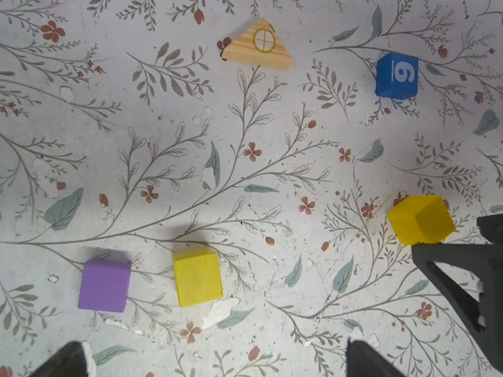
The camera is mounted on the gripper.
(1) To push the tan triangle at (257, 45) toward the purple cube at (104, 284), which side of the tan triangle at (257, 45) does my hand go on, right or left, from the camera's view?
A) left
B) right
Solution: B
(2) Which way would a fan aimed from the tan triangle at (257, 45) at the purple cube at (104, 284) push the air, right or left as seen by the camera?
A) right
B) left
Solution: B
